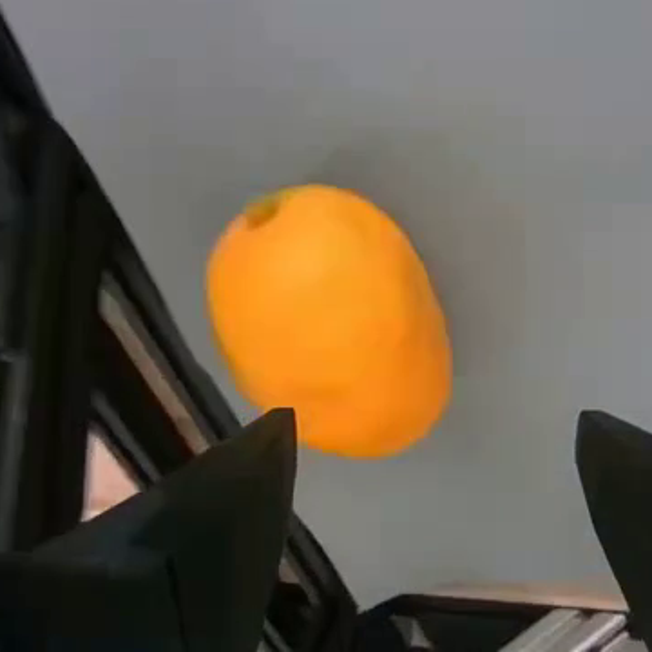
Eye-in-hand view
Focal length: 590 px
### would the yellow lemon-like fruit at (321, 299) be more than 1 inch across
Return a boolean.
true

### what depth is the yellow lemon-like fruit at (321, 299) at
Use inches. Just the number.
5.1

